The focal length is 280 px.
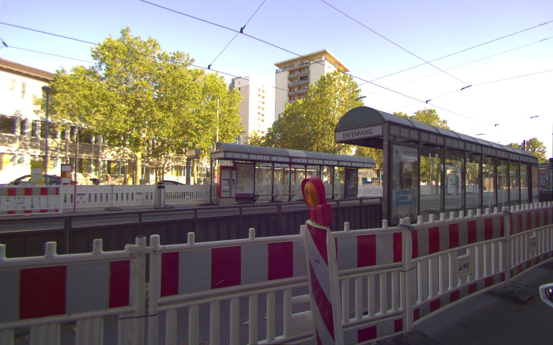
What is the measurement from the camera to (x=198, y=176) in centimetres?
5301

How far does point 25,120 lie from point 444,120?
75710 millimetres

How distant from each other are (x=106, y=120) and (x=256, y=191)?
1921 cm

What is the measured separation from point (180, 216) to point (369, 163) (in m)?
14.1

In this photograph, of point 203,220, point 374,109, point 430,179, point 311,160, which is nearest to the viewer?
point 374,109

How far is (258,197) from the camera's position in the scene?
1660cm

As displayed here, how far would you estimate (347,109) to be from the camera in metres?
7.33

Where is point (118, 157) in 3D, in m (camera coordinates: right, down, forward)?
(-22.33, -2.36, 39.56)

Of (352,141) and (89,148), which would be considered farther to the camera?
(89,148)

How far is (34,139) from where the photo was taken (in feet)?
103

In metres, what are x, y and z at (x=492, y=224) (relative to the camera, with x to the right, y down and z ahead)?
(2.71, 0.61, 3.59)

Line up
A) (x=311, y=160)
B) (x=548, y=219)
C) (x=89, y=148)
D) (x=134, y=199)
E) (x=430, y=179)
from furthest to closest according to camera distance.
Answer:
(x=89, y=148), (x=311, y=160), (x=134, y=199), (x=430, y=179), (x=548, y=219)

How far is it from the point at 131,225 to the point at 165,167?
142ft

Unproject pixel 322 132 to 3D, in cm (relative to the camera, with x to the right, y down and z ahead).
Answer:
(661, -619, 4281)

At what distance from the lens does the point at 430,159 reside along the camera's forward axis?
7.77 metres

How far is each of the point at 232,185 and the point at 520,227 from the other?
1213 centimetres

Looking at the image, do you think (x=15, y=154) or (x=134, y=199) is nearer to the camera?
(x=134, y=199)

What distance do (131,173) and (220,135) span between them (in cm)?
1325

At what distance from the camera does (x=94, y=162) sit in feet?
122

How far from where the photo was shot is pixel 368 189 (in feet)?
75.9

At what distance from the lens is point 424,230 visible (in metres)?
7.56

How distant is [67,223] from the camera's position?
893cm
